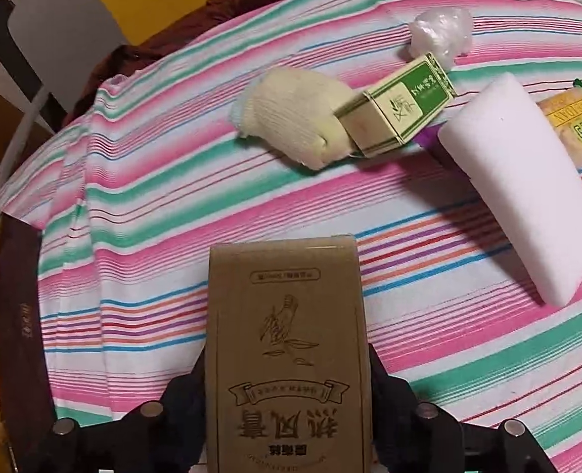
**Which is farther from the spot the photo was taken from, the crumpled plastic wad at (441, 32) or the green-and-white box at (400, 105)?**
The crumpled plastic wad.

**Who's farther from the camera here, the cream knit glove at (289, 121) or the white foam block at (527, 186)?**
The cream knit glove.

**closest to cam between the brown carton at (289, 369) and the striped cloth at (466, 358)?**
The brown carton.

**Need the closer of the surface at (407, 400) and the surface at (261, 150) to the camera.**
The surface at (407, 400).

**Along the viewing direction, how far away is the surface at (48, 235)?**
Around 257 millimetres.

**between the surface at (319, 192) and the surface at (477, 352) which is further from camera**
The surface at (319, 192).

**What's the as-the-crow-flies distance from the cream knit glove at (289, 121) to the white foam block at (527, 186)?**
Around 121 millimetres.

